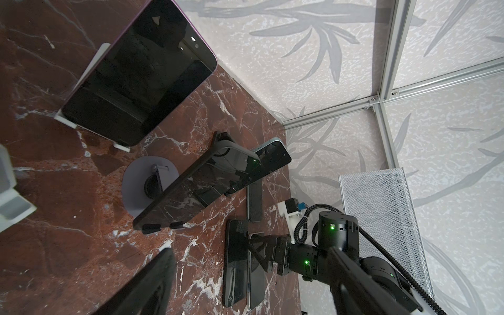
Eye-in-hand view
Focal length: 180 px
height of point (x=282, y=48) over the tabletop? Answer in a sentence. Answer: It's 13.5 cm up.
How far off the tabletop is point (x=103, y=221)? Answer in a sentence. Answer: It's 0.0 cm up.
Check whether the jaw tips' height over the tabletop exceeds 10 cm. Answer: yes
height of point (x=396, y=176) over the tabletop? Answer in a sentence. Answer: Its height is 34.8 cm.
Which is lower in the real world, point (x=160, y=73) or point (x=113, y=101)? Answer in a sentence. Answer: Point (x=113, y=101) is lower.
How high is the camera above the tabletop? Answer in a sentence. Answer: The camera is at 25.1 cm.
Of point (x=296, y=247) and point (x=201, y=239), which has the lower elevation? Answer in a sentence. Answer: Point (x=201, y=239) is lower.
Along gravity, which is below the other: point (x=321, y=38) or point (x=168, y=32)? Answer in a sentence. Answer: It's point (x=168, y=32).
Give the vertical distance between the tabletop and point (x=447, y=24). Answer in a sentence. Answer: Its height is 48.8 cm.
